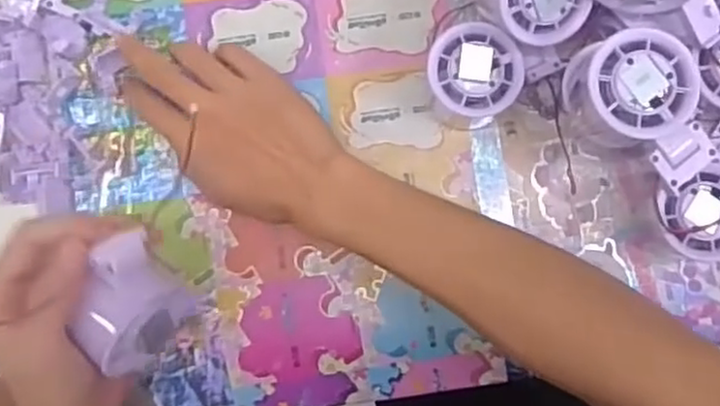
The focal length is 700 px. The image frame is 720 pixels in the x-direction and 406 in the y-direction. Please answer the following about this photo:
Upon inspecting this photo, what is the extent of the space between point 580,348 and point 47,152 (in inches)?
14.16

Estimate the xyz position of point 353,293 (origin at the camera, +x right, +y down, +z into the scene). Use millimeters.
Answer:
(-3, 59, 469)

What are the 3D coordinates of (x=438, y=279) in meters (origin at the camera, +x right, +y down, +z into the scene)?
(0.042, 0.040, 0.365)

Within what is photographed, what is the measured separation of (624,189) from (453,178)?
115mm

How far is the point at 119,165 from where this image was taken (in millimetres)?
492

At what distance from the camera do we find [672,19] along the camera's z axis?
38.4 cm

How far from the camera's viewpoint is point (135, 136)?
0.492 meters

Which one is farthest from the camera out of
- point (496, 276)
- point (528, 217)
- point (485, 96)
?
point (528, 217)

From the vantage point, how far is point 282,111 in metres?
0.438

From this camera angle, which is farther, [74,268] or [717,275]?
[717,275]

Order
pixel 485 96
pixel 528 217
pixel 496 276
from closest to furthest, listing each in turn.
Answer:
1. pixel 496 276
2. pixel 485 96
3. pixel 528 217

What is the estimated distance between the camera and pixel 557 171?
45.6cm

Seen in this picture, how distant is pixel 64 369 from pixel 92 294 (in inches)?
1.63

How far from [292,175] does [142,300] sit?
0.344 ft

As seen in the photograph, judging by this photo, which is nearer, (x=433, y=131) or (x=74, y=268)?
(x=74, y=268)

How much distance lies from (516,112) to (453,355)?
0.167 meters

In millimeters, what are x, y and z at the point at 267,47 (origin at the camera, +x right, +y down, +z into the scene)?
(-63, -107, 484)

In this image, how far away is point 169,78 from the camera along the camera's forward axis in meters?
0.455

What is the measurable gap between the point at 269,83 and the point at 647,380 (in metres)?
0.279

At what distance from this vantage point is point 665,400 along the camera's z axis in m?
0.303

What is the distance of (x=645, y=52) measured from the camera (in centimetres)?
34.9

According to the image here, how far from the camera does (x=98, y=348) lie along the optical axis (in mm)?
371

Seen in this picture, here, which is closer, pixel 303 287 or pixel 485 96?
pixel 485 96
